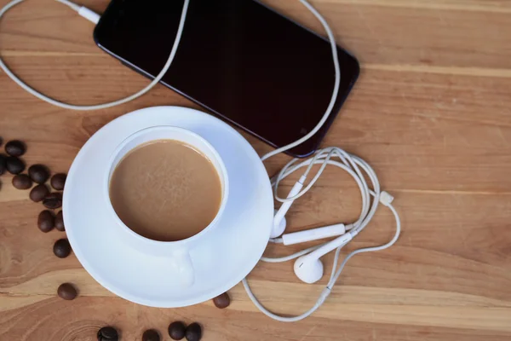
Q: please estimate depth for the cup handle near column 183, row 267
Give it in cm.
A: 45.5 cm.
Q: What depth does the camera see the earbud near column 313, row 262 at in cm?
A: It's roughly 50.5 cm from the lens.
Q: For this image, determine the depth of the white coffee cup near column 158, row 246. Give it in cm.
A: Maybe 44.9 cm.
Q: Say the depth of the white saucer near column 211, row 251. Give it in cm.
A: The white saucer near column 211, row 251 sits about 48.2 cm away.
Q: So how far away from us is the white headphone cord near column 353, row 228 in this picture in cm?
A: Roughly 51.6 cm.
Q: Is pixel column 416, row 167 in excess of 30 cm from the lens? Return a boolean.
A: True
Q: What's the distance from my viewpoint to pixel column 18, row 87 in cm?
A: I'd say 51.1 cm.
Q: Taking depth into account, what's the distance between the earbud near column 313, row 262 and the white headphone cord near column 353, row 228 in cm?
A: roughly 3.5 cm
